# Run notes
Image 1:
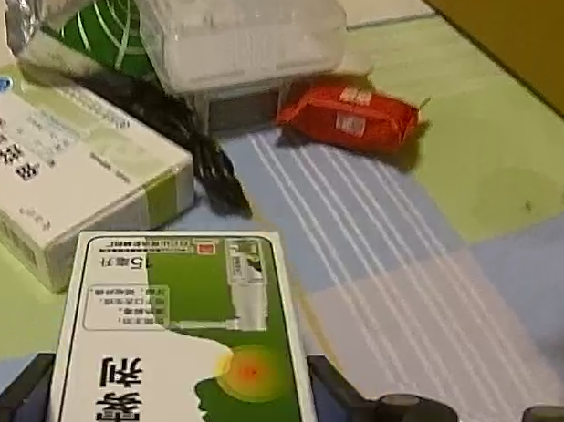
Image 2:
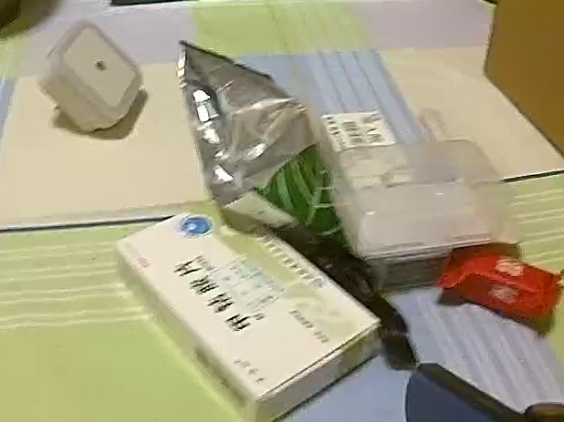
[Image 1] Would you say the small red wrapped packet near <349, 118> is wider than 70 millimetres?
nope
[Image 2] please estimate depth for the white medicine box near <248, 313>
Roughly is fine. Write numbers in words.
three hundred five millimetres
